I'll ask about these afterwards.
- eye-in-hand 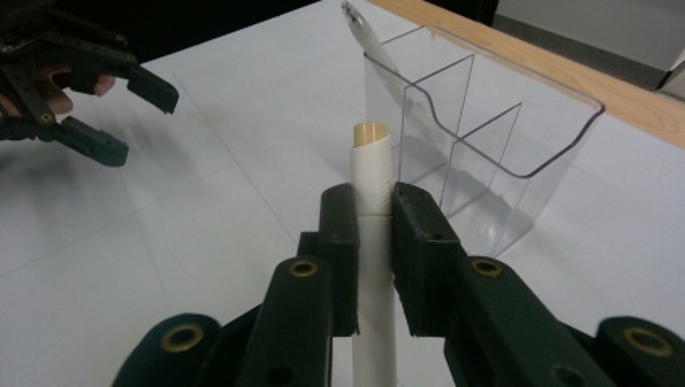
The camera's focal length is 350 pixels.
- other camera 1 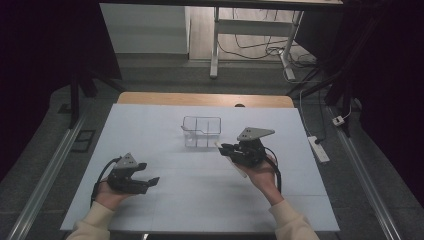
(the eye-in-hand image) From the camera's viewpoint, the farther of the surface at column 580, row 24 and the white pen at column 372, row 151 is the surface at column 580, row 24.
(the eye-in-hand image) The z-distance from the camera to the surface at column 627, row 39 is 51.6 in.
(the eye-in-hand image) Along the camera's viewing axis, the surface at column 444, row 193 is 8.8 in out.
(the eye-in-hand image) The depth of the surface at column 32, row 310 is 9.2 in.
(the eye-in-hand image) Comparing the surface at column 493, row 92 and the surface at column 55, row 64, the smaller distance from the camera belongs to the surface at column 493, row 92.
